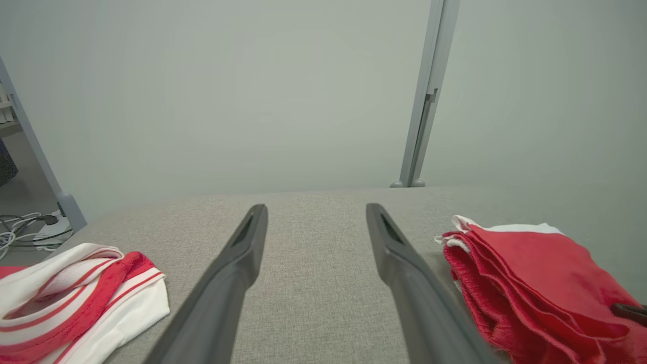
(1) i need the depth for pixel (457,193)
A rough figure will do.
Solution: Around 42 cm.
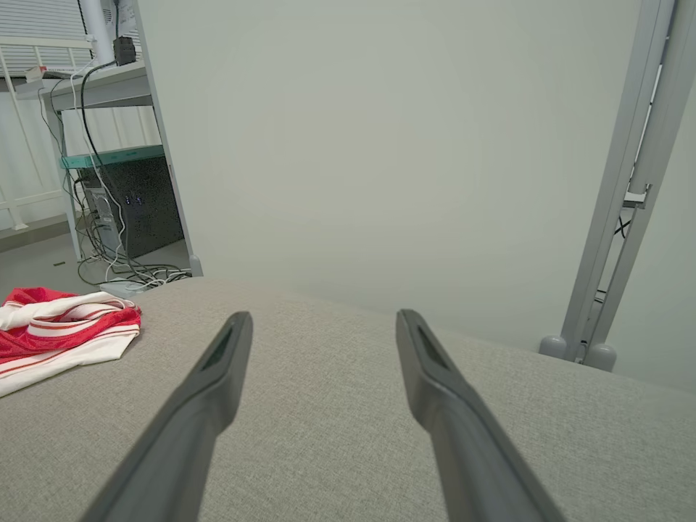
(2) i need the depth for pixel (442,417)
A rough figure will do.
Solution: Around 8 cm.
